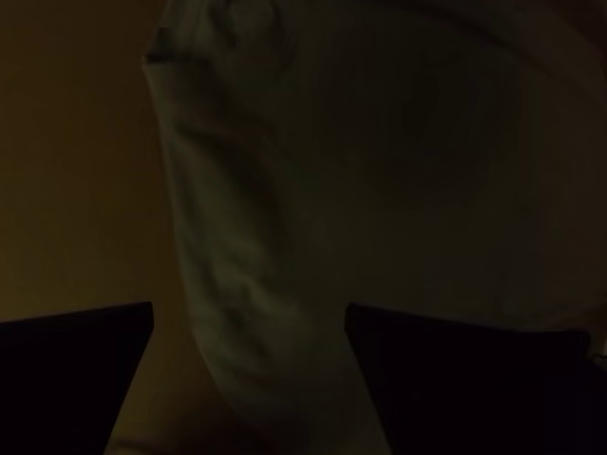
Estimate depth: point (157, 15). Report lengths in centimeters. 16.5 centimeters.
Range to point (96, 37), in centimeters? 15.3 centimeters.
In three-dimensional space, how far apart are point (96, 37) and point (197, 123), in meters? 0.098 meters.
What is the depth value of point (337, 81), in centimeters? 19.4 centimeters.
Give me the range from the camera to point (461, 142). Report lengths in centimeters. 22.2 centimeters.
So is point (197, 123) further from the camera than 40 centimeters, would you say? No.
